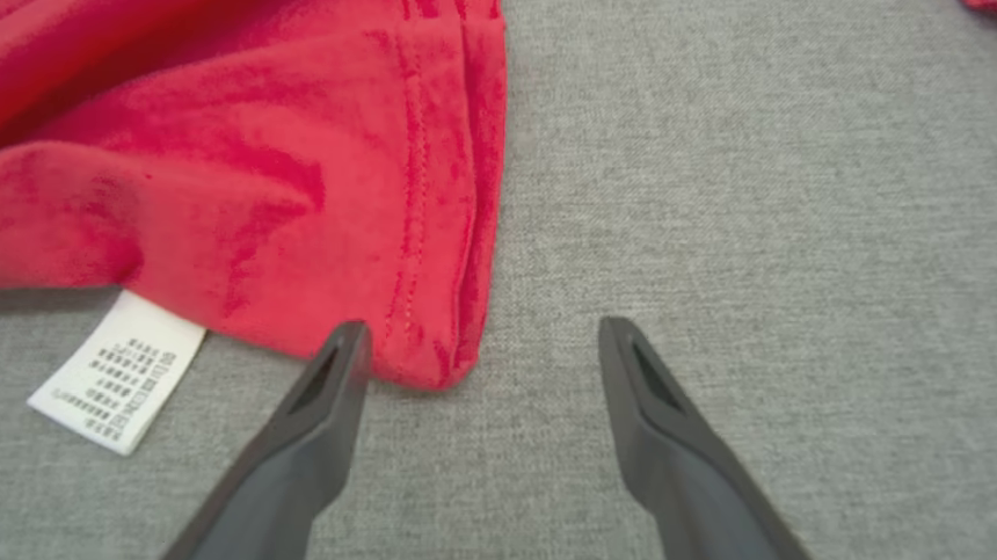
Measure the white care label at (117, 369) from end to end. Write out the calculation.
Real size ~ 3.1 cm
Endpoints: (76, 433), (159, 306)
Size in pixels = sqrt((159 - 76)**2 + (433 - 306)**2) = 152 px
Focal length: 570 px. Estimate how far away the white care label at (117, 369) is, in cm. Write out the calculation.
Depth = focal length * real size / size in pixels = 570 * 3.1 / 152 = 11.6 cm
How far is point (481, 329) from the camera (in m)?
0.121
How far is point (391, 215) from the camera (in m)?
0.130
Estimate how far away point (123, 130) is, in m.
0.147
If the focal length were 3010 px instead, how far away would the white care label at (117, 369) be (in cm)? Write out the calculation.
Depth = focal length * real size / size in pixels = 3010 * 3.1 / 152 = 61.4 cm
